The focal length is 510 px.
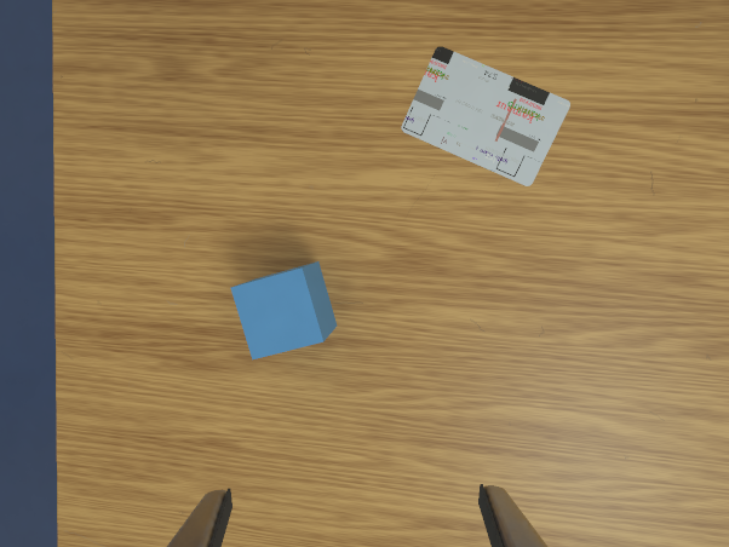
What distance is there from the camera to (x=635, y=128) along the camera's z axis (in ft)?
0.960

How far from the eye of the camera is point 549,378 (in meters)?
0.314

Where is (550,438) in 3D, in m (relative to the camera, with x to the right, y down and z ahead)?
(0.117, 0.104, 0.318)

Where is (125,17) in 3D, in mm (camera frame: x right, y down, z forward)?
(-152, -163, 323)

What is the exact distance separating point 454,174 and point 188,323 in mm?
200

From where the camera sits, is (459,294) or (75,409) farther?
(75,409)

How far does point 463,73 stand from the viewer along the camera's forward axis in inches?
11.83

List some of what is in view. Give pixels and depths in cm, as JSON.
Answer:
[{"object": "block", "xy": [285, 310], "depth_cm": 28.5}, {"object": "card", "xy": [484, 116], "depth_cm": 30.2}]

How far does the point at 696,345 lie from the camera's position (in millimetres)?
301

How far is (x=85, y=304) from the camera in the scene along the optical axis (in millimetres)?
348

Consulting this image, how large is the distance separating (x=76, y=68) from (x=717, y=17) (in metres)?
0.387

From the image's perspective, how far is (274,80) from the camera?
316 millimetres

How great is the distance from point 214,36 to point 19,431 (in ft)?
4.035

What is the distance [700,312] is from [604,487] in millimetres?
123

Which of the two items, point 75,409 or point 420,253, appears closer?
point 420,253

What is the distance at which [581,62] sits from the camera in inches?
11.52

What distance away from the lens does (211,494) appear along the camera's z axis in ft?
0.451
